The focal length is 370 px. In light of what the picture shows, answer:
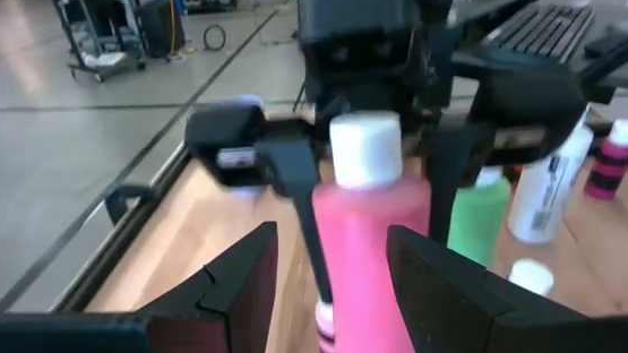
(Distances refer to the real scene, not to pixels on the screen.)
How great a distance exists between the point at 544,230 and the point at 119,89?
12.033 feet

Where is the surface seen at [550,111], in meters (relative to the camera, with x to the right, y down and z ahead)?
(0.101, -0.028, 0.160)

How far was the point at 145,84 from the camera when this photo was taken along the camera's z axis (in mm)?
3390

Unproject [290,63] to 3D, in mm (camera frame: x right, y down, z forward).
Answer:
(-238, -1102, 3575)

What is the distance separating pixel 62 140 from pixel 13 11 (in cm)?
436.7

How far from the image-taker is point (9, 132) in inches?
106.28

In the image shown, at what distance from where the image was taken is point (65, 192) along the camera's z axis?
203.1cm

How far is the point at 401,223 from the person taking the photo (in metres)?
0.139

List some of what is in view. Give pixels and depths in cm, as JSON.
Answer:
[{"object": "white cap", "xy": [364, 147], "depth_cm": 13.7}]

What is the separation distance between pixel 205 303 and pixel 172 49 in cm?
448.7

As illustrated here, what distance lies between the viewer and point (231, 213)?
0.509 metres

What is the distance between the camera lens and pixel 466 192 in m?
0.297

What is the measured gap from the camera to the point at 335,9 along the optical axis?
0.142m

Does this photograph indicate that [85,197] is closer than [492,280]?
No

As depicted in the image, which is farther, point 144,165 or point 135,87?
point 135,87

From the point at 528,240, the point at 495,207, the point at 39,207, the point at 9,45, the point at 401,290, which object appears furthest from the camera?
the point at 9,45

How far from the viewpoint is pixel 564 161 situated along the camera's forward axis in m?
0.362
